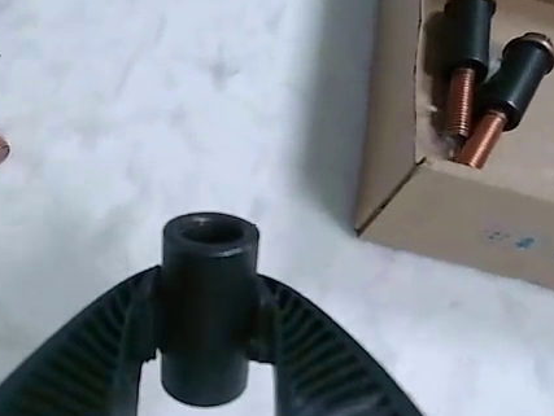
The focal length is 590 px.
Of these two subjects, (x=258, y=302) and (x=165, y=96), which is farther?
(x=165, y=96)

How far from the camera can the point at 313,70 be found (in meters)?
0.229

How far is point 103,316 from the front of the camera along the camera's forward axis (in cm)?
11.0

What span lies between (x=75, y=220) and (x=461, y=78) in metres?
0.151

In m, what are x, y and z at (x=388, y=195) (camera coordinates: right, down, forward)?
(0.032, -0.004, 0.174)

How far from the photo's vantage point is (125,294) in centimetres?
11.7

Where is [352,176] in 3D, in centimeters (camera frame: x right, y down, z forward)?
(2.6, -1.1, 21.0)

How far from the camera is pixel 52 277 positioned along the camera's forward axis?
6.94 inches

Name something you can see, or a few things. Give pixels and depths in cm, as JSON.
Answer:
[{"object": "black sleeve", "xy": [208, 249], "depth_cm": 11.0}, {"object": "cardboard box", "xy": [489, 239], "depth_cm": 18.4}]

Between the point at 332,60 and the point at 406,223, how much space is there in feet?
0.267

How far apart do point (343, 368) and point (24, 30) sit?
0.187 meters

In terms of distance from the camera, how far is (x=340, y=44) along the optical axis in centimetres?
23.7

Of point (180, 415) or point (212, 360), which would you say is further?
point (180, 415)

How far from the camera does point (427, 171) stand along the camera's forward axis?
0.521ft

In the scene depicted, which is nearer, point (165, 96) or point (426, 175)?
point (426, 175)

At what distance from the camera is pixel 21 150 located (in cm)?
19.4

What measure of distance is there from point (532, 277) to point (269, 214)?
8.7 cm

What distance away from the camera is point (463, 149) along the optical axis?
0.219 m
